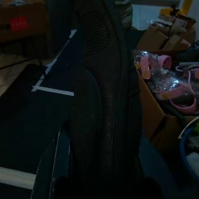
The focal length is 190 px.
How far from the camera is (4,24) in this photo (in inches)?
37.01

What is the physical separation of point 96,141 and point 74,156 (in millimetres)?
11

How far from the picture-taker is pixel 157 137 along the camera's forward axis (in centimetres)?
81.4

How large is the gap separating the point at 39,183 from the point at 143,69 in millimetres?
894

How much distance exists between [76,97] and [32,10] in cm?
109.4

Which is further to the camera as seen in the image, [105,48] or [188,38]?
[188,38]

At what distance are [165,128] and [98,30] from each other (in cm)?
74.5

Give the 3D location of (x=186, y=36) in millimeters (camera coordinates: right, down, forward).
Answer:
(614, -447, 1370)

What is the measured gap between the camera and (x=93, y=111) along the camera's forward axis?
72mm

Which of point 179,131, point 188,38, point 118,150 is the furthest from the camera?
point 188,38

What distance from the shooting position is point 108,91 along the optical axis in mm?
72

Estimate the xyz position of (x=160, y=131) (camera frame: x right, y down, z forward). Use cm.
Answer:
(24.8, 13.2, 79.6)

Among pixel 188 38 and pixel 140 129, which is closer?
pixel 140 129

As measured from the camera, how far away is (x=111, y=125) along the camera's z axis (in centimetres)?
6.8

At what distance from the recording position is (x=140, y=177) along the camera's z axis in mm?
64

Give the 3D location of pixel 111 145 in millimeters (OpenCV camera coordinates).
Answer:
(4, 16, 66)

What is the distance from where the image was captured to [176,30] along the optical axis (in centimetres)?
135.5

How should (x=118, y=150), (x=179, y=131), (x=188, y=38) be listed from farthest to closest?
(x=188, y=38), (x=179, y=131), (x=118, y=150)

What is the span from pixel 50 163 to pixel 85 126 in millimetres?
18

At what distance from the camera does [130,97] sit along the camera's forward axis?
7.3 centimetres

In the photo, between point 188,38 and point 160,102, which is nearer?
point 160,102

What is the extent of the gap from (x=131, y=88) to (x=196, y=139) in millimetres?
724

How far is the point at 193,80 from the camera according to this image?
838mm
